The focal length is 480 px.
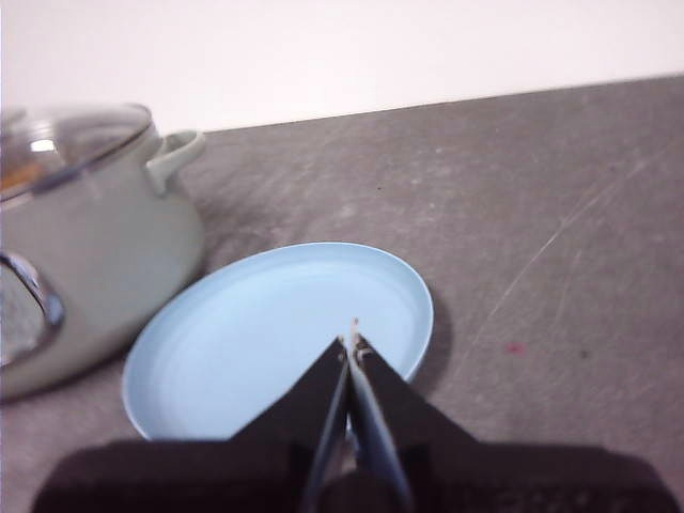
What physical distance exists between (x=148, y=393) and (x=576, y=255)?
0.307 m

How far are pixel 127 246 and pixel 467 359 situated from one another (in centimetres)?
23.4

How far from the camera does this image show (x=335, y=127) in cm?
73.7

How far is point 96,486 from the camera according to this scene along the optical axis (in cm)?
5.2

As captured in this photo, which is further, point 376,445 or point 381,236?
point 381,236

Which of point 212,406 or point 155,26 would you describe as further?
point 155,26

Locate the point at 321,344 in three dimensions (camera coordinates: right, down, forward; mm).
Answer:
(-19, 59, 317)

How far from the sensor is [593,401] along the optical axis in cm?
24.9

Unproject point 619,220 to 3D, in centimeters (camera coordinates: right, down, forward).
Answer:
(21.1, -2.7, 38.0)

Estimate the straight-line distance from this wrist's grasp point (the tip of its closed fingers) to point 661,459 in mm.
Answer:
175

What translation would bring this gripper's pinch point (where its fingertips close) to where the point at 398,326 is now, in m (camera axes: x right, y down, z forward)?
(0.031, 0.021, 0.183)

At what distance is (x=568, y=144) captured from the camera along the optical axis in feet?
1.700

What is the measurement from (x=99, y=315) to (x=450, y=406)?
9.05 inches

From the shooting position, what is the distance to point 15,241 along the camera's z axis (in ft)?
0.913

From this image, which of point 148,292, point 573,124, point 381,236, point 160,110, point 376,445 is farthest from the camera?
point 160,110

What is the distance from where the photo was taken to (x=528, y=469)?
0.178ft

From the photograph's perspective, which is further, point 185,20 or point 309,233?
point 185,20

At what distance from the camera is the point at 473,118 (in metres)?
0.648

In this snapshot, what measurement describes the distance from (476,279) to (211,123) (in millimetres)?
645

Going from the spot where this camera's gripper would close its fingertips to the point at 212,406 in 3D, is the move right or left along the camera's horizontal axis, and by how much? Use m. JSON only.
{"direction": "left", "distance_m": 0.083}

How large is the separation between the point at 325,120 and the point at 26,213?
1.835 feet

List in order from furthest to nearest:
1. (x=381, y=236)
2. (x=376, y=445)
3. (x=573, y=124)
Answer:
(x=573, y=124)
(x=381, y=236)
(x=376, y=445)

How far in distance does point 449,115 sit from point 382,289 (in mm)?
408

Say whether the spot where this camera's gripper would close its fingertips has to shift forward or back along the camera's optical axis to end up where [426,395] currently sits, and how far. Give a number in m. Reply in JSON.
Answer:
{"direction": "forward", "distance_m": 0.137}

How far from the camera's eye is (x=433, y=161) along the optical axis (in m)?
0.552

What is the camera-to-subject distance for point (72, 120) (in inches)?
17.24

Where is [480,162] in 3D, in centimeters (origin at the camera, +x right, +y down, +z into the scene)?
(14.1, -10.0, 52.3)
